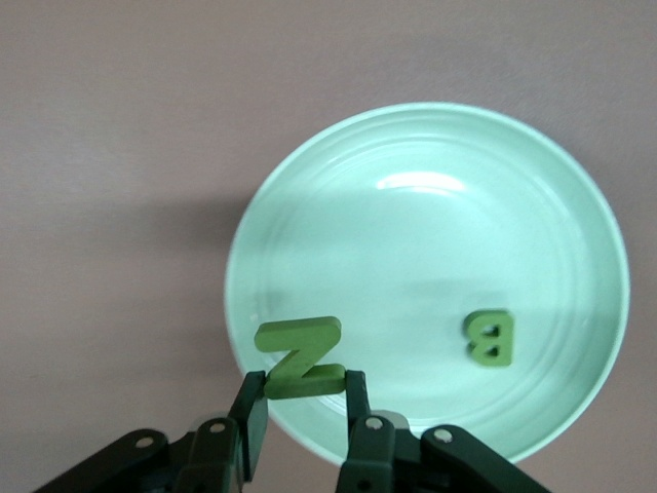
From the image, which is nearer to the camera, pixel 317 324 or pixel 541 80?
pixel 317 324

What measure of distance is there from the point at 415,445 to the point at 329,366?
5.1 cm

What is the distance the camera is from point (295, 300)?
22.7 centimetres

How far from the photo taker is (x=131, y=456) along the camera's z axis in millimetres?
102

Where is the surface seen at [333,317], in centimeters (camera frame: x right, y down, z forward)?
(0.1, 2.7, 15.3)

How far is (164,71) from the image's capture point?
21.4 cm

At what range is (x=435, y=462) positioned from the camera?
102mm

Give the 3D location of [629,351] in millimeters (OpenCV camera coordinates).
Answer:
(165, 57, 217)

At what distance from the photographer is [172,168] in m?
0.22

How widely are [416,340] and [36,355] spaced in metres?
0.24

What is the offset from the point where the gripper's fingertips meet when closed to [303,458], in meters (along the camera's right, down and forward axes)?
(-0.007, 0.073, 0.086)

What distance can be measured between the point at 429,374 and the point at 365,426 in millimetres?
125

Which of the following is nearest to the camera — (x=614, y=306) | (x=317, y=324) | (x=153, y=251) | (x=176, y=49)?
(x=317, y=324)

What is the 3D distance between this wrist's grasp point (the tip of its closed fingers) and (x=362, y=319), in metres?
0.07

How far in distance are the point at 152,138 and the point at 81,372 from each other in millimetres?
157

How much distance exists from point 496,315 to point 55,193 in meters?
0.26

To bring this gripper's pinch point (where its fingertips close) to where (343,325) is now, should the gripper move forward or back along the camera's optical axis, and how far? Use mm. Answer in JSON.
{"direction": "forward", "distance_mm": 65}

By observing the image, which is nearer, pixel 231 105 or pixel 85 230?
pixel 231 105

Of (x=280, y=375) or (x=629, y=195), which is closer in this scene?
(x=280, y=375)

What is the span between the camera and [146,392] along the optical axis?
0.827ft

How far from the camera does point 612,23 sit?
190 millimetres

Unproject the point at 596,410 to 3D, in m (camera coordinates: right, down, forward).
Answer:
(0.152, 0.093, 0.225)

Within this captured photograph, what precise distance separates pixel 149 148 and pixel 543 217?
217mm

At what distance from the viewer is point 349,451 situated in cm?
10.3

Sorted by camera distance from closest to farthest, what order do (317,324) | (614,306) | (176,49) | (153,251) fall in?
1. (317,324)
2. (614,306)
3. (176,49)
4. (153,251)

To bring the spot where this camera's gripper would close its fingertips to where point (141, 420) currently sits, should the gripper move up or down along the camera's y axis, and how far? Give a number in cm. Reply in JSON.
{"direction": "down", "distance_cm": 5.2}

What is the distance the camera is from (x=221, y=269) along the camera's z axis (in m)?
0.23
